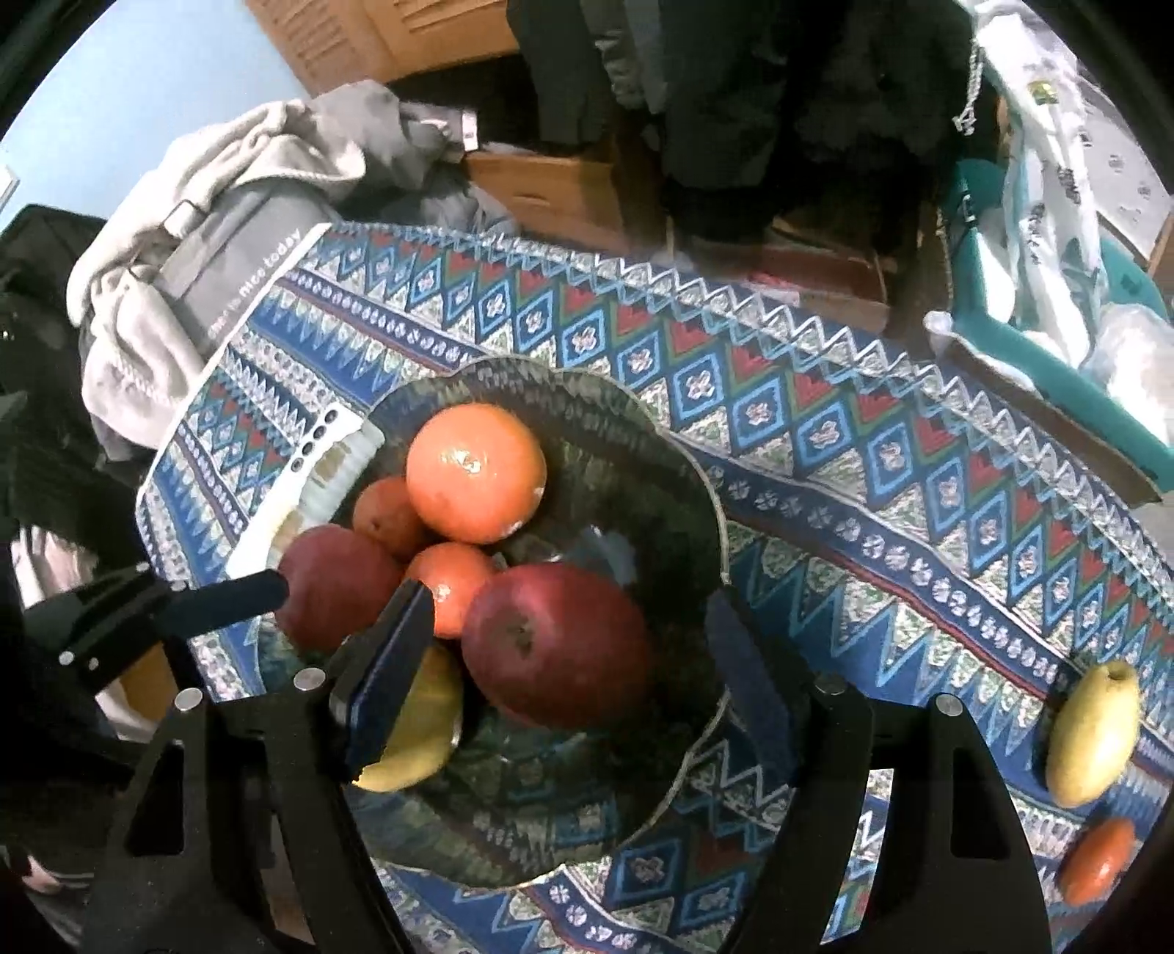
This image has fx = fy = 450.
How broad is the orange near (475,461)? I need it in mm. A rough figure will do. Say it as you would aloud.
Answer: sixty-four millimetres
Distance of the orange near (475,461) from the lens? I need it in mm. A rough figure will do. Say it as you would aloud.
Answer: one hundred ninety-one millimetres
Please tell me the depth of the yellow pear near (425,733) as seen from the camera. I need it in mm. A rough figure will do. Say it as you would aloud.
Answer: one hundred fifty-eight millimetres
